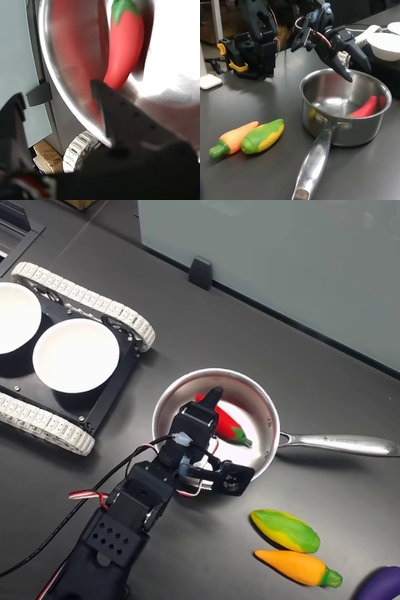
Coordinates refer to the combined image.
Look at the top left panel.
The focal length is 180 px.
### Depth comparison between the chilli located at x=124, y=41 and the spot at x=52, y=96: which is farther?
The spot at x=52, y=96 is further away.

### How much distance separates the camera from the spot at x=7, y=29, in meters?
That's 0.343 m.

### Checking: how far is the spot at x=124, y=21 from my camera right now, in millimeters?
Roughly 180 mm.

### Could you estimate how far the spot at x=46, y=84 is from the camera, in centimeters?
Roughly 43.6 cm from the viewpoint.

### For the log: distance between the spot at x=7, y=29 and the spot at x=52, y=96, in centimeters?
My estimate is 21.1 cm.

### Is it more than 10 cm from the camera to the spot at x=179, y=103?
yes

